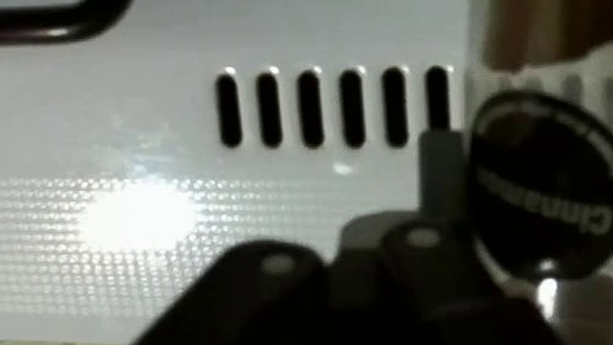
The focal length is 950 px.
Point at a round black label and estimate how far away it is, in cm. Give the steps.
Pixel: (554, 186)
Opposite edges: (551, 96), (551, 276)
Span in pixels = 276 − 96 = 180 px
True span ≈ 2.8 cm
Distance from the camera = focal length × true span / span in pixels = 950 × 2.8 / 180 = 14.8 cm
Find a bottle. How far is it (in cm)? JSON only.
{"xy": [612, 62], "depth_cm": 13.8}
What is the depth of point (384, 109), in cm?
23.5
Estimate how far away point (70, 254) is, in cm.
26.3
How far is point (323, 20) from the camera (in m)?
0.233
